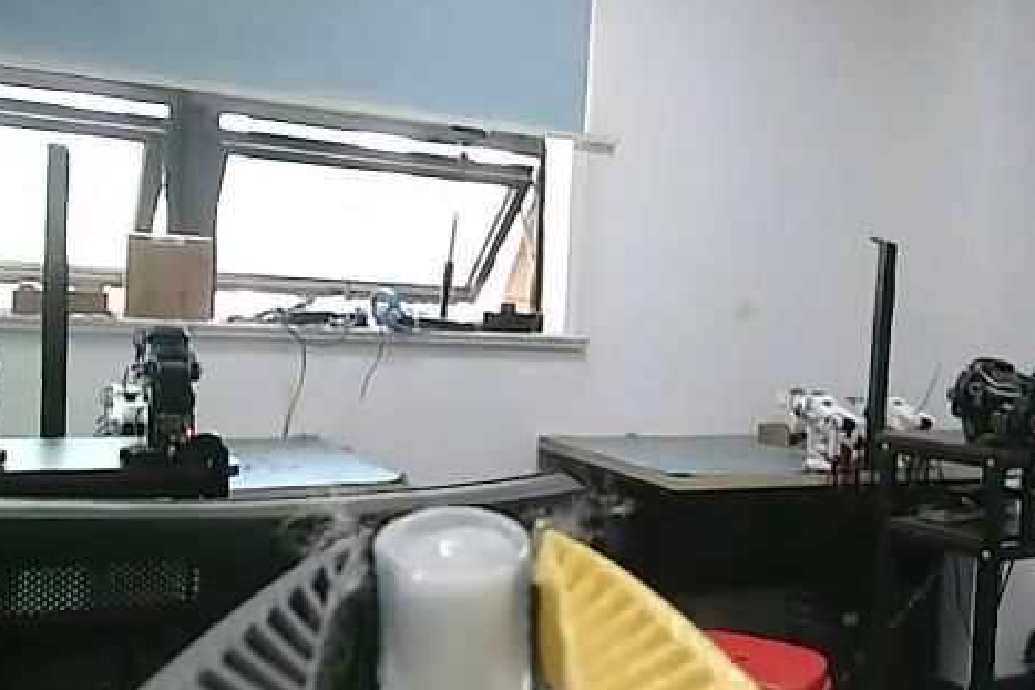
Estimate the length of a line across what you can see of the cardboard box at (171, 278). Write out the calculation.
True span ≈ 17.5 cm
Edges: (125, 276), (213, 280)
Span in the image = √((213 − 125)² + (280 − 276)²) = 88 px
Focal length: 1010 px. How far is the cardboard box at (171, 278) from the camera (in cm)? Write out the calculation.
Depth = focal length × true span / span in the image = 1010 × 17.5 / 88 = 200.9 cm
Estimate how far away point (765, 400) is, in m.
2.912
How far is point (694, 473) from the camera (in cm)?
230.2
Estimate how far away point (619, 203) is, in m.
2.647
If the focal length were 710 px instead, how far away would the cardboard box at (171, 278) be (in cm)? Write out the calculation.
Depth = focal length × true span / span in the image = 710 × 17.5 / 88 = 141.2 cm
